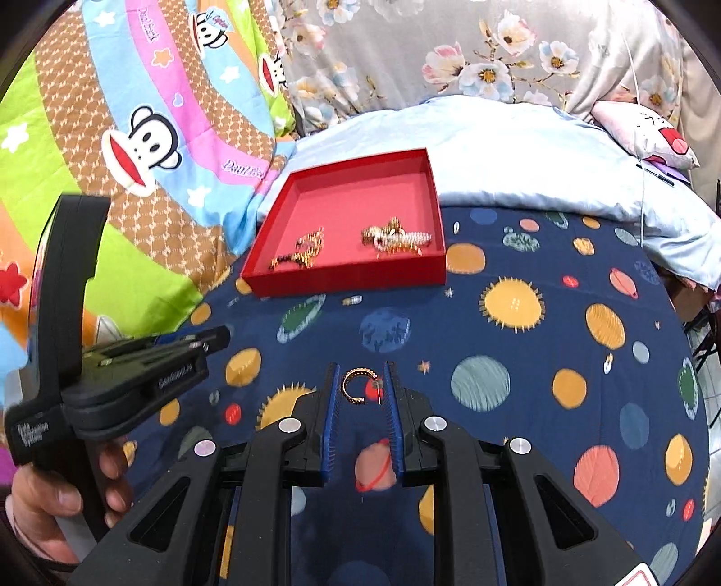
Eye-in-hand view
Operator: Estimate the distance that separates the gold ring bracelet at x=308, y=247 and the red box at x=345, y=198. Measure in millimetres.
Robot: Approximately 115 millimeters.
